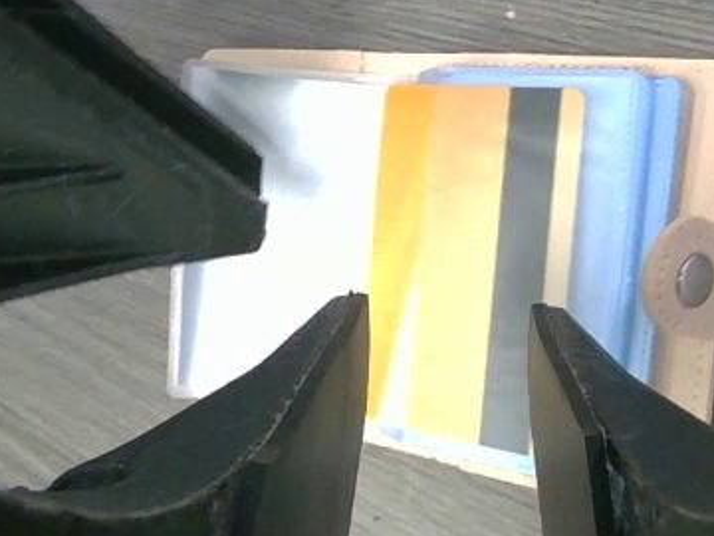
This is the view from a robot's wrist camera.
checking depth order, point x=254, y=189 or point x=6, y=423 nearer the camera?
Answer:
Closer: point x=254, y=189
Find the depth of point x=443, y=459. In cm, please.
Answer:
That's 21.6 centimeters.
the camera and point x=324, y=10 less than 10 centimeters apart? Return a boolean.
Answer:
false
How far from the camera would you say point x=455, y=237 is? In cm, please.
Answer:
It's roughly 21.1 centimeters from the lens.
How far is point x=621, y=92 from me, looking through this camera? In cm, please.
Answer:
The depth is 18.3 centimeters.
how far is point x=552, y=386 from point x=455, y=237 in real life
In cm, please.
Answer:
That's roughly 10.8 centimeters.
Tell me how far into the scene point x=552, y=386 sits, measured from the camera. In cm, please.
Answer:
It's about 10.5 centimeters away.
